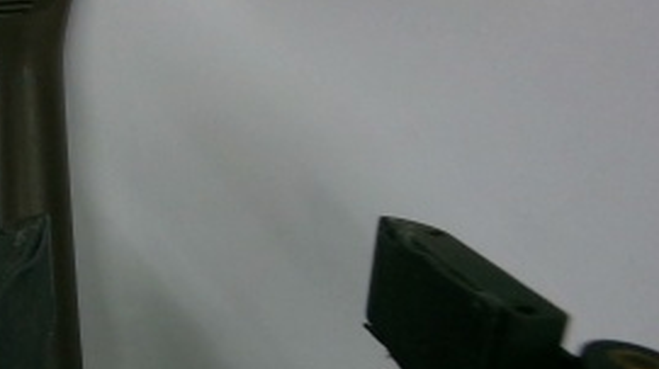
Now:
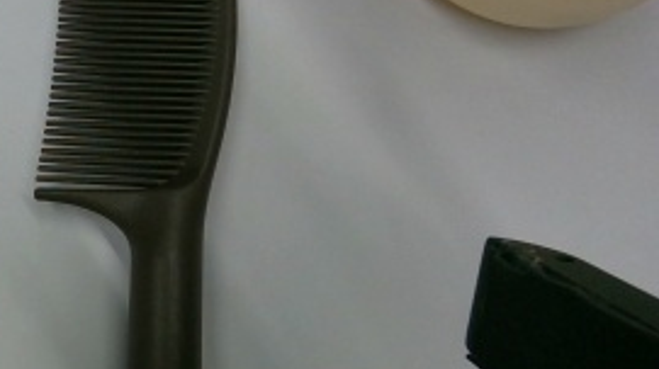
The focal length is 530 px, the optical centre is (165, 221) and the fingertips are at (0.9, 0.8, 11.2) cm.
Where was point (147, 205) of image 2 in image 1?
[3, 29]
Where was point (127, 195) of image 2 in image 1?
out of view
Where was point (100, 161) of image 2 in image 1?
out of view
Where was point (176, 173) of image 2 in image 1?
out of view
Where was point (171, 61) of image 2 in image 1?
out of view
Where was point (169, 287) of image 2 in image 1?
[27, 94]
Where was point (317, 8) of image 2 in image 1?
out of view
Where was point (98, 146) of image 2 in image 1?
out of view
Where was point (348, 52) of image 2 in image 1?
out of view
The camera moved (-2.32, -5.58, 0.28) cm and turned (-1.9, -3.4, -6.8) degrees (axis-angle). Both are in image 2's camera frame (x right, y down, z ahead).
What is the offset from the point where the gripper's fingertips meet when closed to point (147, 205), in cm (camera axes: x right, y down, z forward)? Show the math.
In image 1: (3, 29)
Lens distortion: small
Corrected for the turn = (3, 29) rotated by (1.9, 3.4, 6.8) degrees = (60, -4)
Shift in y = -4 - 205 = -209 px
Pixels from centre = -4 - 221 = -225 px
Depth = (focal length × move down - pixels from centre × move ahead) / shift = (530 × (-5.58) - (-225) × 0.28) / (-209) = (-2957.4 - (-63)) / (-209) = -2894.4 / (-209) = 13.8 cm
Right of the camera = (x - centre x) × depth / focal length = (147 - 165) × 13.8 / 530 = -0.5 cm
Down from the camera = (y - centre y) × depth / focal length = (205 - 221) × 13.8 / 530 = -0.4 cm
Offset = (right, down, depth) - fingertips = (-0.5, -0.4, 13.8) - (0.9, 0.8, 11.2) = (-1.4, -1.2, 2.6) cm
Would closing now pinch that exact spot? no
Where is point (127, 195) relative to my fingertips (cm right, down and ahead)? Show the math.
In image 1: out of view, so can't triangulate
Depth ≈ 13.7 cm
Right of the camera = (x - centre x) × depth / focal length = (127 - 165) × 13.7 / 530 = -1.0 cm
Down from the camera = (y - centre y) × depth / focal length = (195 - 221) × 13.7 / 530 = -0.7 cm
Offset = (right, down, depth) - fingertips = (-1.0, -0.7, 13.7) - (0.9, 0.8, 11.2) = (-1.9, -1.5, 2.5) cm
Would closing now pinch that exact spot? no
